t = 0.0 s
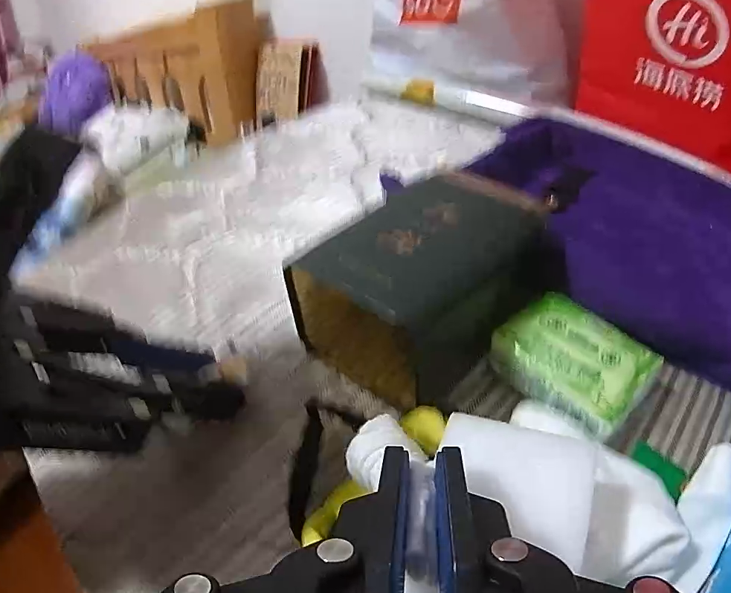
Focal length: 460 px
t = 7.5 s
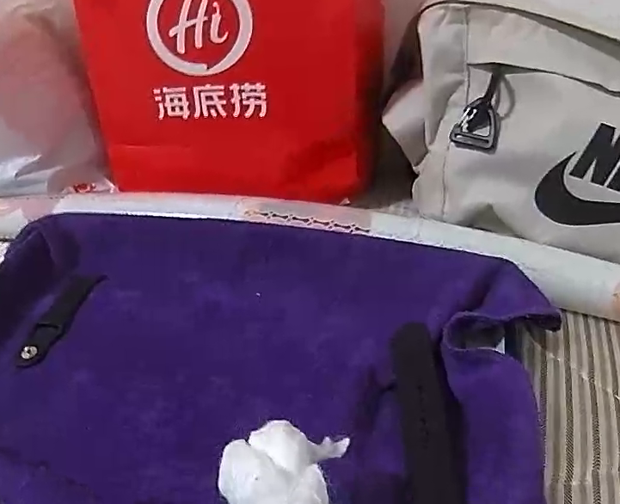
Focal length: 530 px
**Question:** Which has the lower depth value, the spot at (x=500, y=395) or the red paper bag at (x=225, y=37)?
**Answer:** the spot at (x=500, y=395)

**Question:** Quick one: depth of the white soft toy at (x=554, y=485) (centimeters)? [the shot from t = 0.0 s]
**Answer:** 11.9 cm

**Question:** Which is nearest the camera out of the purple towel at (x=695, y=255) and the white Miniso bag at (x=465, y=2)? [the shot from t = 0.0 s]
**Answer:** the purple towel

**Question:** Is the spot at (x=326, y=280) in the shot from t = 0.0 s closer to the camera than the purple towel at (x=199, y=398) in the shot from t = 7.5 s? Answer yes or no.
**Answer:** yes

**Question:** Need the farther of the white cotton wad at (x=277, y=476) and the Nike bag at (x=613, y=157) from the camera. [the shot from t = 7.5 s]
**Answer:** the Nike bag

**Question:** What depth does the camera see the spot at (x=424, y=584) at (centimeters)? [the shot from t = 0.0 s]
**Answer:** 9.5 cm

